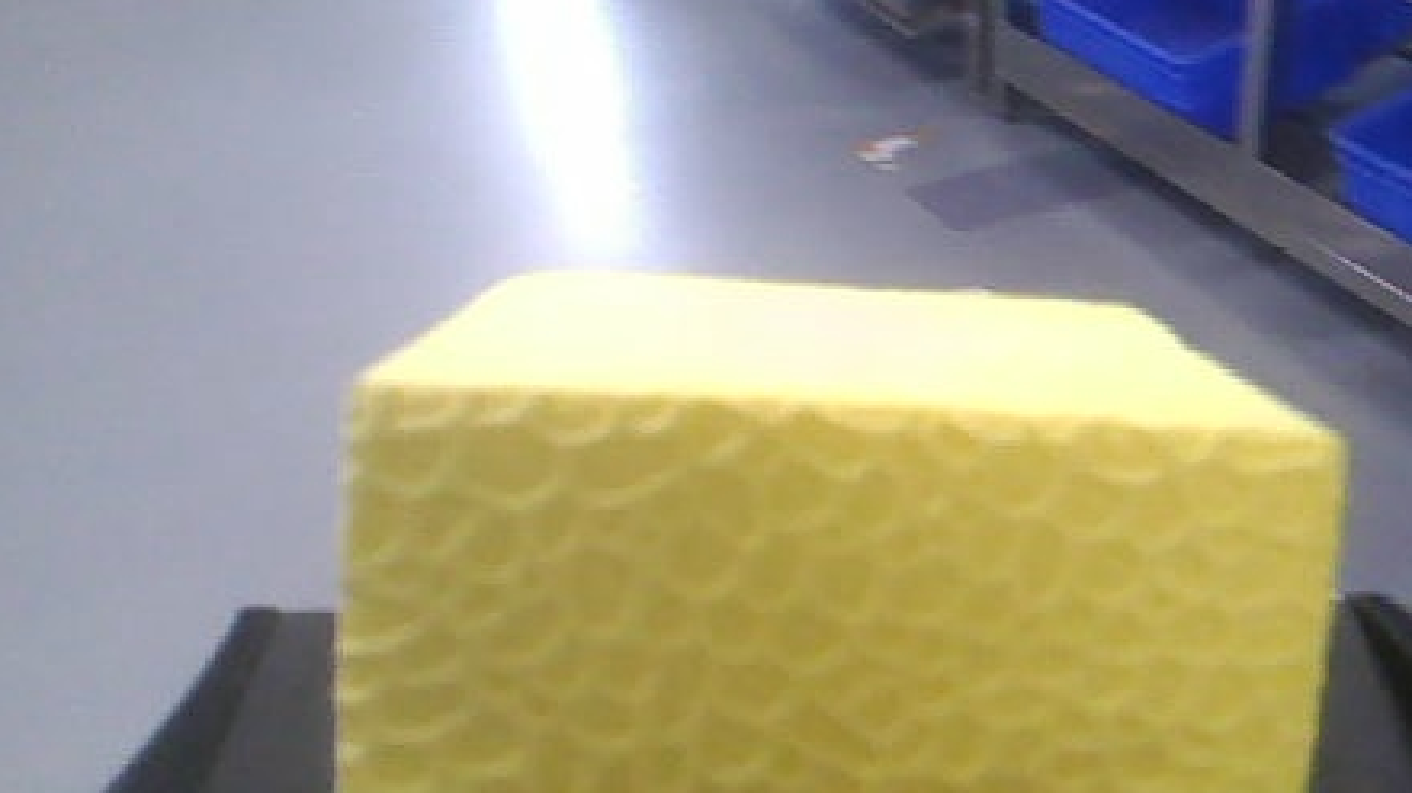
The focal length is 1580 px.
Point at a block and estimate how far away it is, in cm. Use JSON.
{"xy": [829, 688], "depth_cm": 8.3}
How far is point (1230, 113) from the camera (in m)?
2.245
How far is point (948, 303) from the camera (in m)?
0.103
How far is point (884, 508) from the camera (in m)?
0.081
